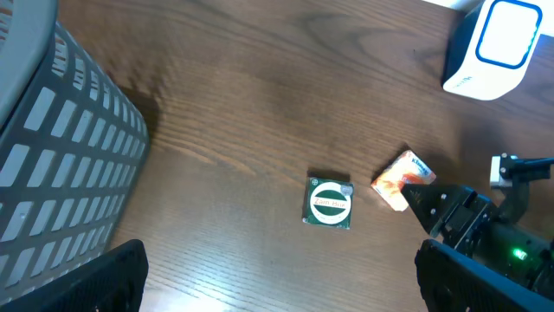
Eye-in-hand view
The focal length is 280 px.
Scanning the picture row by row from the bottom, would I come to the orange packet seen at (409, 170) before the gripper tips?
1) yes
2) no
2) no
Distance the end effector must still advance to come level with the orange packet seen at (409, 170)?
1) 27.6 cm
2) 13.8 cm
1) 27.6 cm
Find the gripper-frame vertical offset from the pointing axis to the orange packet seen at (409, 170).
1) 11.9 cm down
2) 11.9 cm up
1) 11.9 cm down
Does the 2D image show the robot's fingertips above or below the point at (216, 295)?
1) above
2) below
1) above
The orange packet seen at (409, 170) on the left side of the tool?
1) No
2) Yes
1) No
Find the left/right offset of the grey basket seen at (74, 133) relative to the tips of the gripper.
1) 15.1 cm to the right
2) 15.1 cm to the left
2) 15.1 cm to the left
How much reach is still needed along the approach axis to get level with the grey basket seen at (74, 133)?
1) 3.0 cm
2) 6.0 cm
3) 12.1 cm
3) 12.1 cm
